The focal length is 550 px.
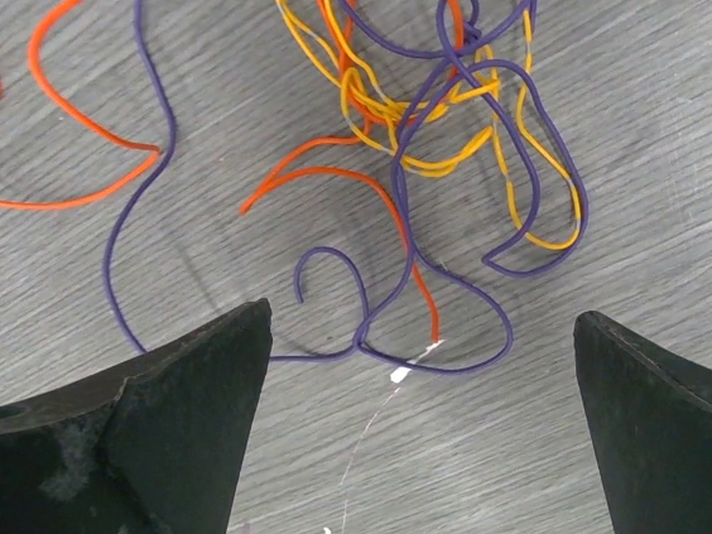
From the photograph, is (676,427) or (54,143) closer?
(676,427)

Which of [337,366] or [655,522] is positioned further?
[337,366]

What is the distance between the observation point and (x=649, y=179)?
6.20 inches

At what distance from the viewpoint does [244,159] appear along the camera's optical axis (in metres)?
0.186

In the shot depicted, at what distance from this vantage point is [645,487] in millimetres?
95

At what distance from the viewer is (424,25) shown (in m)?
0.159

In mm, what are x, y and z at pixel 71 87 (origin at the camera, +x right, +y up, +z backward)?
(-92, 59, -191)

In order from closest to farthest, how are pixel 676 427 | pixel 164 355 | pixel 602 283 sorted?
1. pixel 676 427
2. pixel 164 355
3. pixel 602 283

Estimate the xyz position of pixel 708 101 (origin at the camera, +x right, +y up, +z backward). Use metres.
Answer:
(0.104, 0.049, -0.147)

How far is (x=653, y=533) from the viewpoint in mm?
92

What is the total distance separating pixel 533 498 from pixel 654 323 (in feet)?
0.270

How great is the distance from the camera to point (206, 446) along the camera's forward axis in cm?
11.6

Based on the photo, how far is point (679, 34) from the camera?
14.4 centimetres

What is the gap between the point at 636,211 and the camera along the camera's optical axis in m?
0.161

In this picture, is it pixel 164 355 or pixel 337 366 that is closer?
pixel 164 355

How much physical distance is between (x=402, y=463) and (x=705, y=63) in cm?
17.1

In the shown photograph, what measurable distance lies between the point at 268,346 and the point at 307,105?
76 millimetres

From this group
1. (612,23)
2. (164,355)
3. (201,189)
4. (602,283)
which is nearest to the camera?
(164,355)

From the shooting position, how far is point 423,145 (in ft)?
0.560

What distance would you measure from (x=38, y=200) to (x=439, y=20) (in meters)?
0.153

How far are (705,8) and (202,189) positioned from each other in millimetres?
165

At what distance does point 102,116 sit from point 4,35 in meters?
0.039

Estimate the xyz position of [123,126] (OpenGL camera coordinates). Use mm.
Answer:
(-76, 47, -191)
